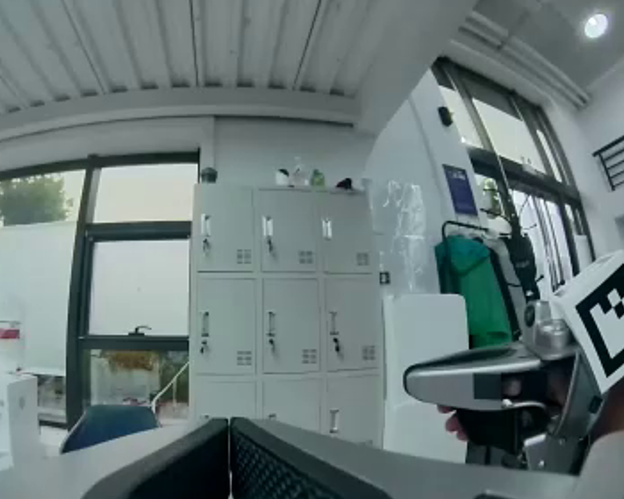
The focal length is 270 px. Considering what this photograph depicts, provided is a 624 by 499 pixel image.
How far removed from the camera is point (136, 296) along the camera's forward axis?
64.72 inches

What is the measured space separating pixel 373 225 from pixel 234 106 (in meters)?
1.346

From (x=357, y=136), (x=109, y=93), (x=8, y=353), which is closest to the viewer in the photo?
(x=8, y=353)

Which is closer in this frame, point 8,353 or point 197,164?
point 8,353

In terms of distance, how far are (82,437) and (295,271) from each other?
3.957ft

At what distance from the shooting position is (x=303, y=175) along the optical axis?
1538 millimetres

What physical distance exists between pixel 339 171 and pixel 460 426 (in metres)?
2.074

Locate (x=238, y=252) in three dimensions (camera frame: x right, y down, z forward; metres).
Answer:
(-0.336, 0.008, 1.217)

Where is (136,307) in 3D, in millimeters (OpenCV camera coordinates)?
(-1242, 402, 1623)

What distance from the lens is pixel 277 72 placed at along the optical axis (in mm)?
1939

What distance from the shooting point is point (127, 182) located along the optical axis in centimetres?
189.9

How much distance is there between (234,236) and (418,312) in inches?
38.37

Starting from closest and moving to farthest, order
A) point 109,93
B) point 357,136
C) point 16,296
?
point 16,296, point 109,93, point 357,136

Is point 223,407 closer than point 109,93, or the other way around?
point 223,407

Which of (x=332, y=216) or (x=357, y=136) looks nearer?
(x=332, y=216)

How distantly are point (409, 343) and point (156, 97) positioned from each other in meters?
2.318

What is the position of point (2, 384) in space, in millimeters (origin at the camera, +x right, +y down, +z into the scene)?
(-1526, 664, 674)

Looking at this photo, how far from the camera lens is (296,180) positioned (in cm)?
146.7

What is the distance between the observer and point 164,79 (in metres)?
1.702

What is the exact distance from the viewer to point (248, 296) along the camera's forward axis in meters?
1.174

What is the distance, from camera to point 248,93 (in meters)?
1.967

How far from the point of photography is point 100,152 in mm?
1796

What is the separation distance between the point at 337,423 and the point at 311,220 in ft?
3.260
